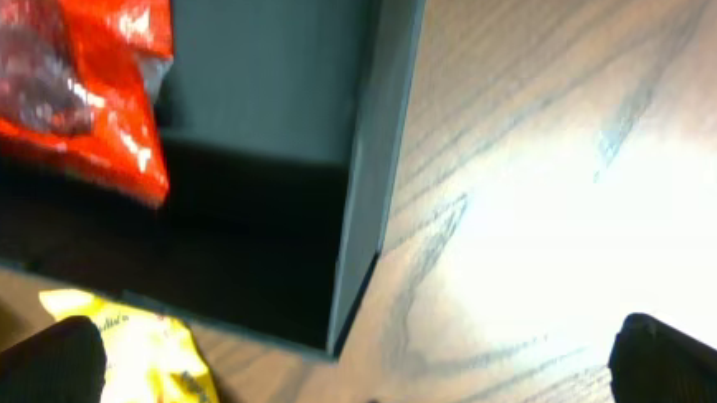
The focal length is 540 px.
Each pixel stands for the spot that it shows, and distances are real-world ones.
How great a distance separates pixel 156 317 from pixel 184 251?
0.253 feet

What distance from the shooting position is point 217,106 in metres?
0.240

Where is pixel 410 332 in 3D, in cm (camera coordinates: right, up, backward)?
(2.4, -6.2, -26.0)

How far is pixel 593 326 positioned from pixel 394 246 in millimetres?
93

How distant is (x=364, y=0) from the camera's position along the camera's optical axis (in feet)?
0.690

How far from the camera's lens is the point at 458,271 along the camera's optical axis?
24.3cm

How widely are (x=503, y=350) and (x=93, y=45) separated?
221 mm

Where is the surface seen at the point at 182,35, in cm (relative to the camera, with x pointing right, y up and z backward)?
(-7.8, 7.4, -23.2)

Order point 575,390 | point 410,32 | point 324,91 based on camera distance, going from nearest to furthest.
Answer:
point 410,32 → point 324,91 → point 575,390

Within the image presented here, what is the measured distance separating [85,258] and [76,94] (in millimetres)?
66

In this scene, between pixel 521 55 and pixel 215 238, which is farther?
pixel 215 238

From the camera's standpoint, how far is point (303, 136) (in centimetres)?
23.6

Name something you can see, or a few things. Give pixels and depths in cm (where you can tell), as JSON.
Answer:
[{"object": "container wall", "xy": [380, 114]}, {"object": "red packet", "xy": [66, 32], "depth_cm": 20.5}]

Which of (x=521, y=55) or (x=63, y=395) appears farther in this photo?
(x=521, y=55)

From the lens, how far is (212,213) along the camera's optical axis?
25.8 centimetres

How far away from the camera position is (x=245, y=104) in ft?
0.778

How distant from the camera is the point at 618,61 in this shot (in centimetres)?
19.9

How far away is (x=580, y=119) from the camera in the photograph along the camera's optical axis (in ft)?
0.686
